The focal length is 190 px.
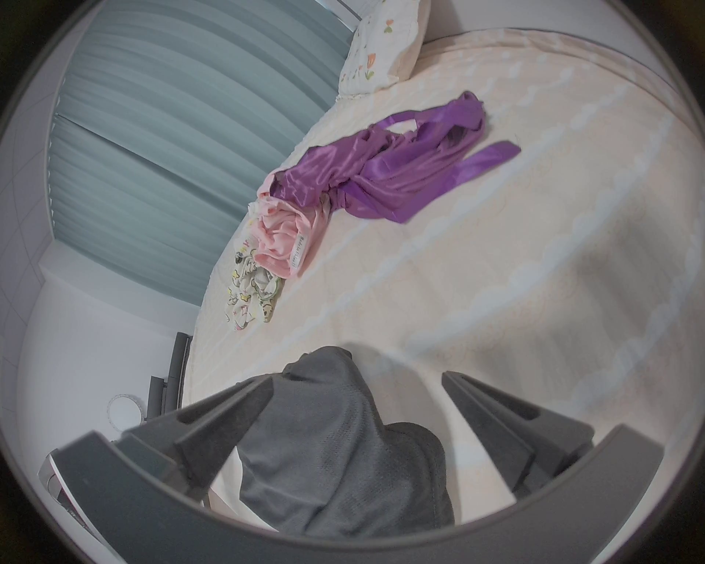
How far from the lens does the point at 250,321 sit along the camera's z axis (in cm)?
36.1

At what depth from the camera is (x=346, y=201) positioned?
246mm

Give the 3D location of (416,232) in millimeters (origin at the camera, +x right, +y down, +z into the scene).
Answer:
(59, -46, 166)

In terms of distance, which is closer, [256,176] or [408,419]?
[408,419]

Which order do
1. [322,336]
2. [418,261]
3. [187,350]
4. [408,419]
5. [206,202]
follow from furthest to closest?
[187,350] > [206,202] > [322,336] > [418,261] > [408,419]

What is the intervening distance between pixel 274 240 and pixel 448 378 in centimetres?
26.9

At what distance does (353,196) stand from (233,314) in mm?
344

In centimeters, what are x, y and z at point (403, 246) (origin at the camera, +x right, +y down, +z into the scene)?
(4.7, -3.4, 17.1)

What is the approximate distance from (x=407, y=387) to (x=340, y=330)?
0.281ft

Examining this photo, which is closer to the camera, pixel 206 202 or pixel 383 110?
pixel 383 110

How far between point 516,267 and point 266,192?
1.275ft

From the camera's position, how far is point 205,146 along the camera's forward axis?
98.0 cm

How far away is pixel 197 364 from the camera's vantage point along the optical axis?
0.723 metres

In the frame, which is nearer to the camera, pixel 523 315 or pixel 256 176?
pixel 523 315

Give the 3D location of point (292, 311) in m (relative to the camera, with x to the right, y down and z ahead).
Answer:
(-0.084, 0.040, 0.262)

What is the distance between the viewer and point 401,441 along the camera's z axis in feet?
0.304

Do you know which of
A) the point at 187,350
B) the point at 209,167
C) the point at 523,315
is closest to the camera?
the point at 523,315

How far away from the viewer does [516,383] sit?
0.078 meters

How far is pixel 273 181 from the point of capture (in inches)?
10.53

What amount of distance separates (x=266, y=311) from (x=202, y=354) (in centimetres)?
69.1

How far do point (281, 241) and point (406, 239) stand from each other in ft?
0.589

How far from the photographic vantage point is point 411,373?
124 millimetres

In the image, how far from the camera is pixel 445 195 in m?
0.156
